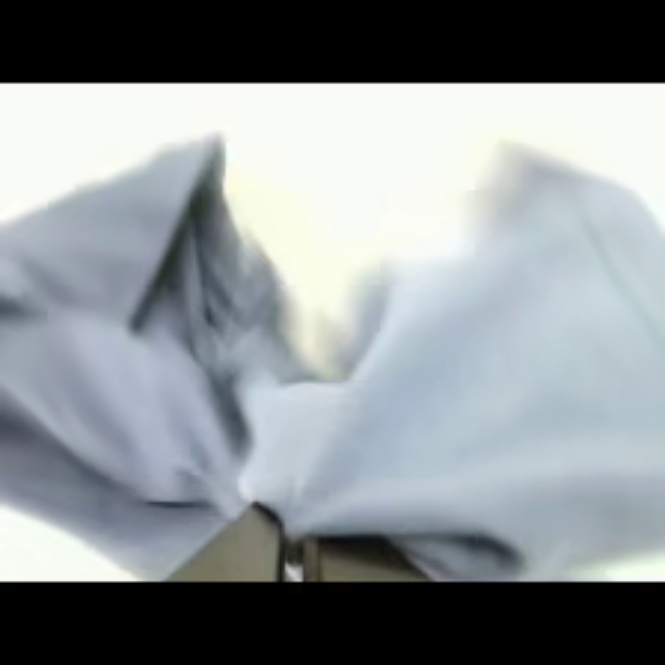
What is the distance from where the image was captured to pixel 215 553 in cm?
14.3

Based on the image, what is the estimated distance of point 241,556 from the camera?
5.57 inches

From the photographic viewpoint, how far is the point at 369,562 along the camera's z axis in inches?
5.46
